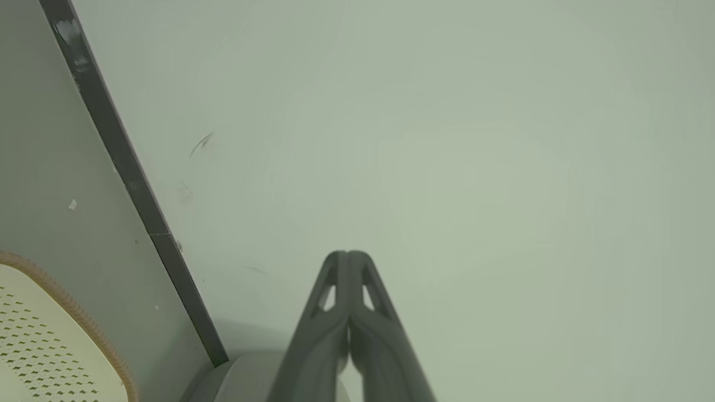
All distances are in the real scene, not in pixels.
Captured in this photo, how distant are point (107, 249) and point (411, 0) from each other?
1.897ft

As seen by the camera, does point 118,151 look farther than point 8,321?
Yes

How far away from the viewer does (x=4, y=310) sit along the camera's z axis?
341 mm

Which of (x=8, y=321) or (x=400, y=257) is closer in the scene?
(x=8, y=321)

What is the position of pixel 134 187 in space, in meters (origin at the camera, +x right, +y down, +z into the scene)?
(-0.380, -0.024, 0.626)

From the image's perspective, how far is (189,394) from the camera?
73.1 centimetres

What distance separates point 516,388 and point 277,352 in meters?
0.499

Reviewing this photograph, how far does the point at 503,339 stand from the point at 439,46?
0.538m

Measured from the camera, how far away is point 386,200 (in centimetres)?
59.4

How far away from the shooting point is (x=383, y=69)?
0.501 m

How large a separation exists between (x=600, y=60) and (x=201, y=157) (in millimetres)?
580

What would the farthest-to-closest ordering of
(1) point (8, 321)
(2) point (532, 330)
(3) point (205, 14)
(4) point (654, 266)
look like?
1. (2) point (532, 330)
2. (4) point (654, 266)
3. (3) point (205, 14)
4. (1) point (8, 321)

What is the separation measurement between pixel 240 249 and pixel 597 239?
0.596m

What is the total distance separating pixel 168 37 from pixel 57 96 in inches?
7.22

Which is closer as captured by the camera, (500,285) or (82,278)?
(82,278)

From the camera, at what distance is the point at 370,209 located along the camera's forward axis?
1.980ft

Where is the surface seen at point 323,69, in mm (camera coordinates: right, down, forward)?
(-46, -180, 509)

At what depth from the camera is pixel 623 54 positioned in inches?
17.77

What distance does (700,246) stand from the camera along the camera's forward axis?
21.56 inches

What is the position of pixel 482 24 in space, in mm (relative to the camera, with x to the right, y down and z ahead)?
(157, -221, 462)

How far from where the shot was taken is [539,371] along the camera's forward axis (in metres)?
0.725

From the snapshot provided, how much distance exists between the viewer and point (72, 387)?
40.5cm

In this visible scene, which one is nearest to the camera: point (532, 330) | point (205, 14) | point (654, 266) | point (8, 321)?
point (8, 321)
